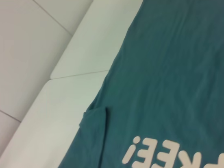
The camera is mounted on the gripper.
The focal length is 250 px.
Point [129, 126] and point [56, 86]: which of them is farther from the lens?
Measured from the camera, the farther of point [129, 126] and point [56, 86] is point [56, 86].
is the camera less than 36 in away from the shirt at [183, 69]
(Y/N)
Y
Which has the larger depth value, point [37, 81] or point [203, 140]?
Ranking point [37, 81] and point [203, 140] by depth, the farther comes out as point [37, 81].
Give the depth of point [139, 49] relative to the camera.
Looking through the camera, point [139, 49] is about 22.6 in away.
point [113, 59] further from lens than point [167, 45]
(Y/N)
Y
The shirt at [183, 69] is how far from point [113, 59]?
The actual distance between point [113, 59] and the shirt at [183, 69] is close to 9.5 in.
